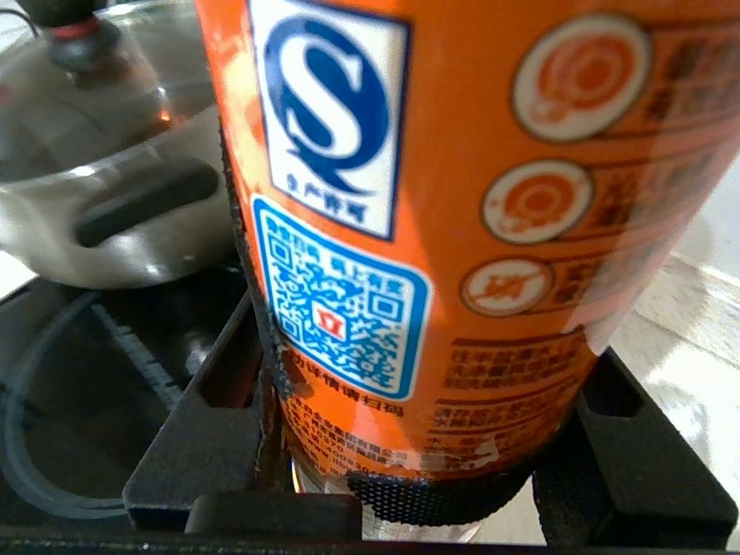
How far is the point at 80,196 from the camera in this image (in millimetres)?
276

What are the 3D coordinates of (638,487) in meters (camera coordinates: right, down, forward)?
(0.035, 0.027, 0.065)

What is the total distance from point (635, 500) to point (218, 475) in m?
0.053

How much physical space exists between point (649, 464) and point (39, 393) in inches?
13.93

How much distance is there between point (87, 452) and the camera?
28.2cm

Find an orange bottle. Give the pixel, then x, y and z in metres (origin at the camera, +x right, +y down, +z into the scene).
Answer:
(478, 193), at (0.009, -0.007, 0.041)

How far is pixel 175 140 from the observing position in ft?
0.905

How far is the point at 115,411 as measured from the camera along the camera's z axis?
29.8 cm

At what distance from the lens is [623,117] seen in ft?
0.124

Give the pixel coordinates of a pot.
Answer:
(76,177)

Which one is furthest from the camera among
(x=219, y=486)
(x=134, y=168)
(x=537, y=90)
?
(x=134, y=168)

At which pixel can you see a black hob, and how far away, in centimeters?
[54,385], 31.4 centimeters

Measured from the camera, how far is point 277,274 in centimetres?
5.6

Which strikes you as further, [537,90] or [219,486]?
[219,486]

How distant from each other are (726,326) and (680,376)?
46 mm

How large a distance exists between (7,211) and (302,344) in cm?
30.4

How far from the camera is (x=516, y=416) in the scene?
6.3 centimetres

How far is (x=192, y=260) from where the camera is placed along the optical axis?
0.335m

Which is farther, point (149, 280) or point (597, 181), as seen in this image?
point (149, 280)

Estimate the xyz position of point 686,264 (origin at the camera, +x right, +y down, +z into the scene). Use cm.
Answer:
(19.2, -0.8, 30.8)
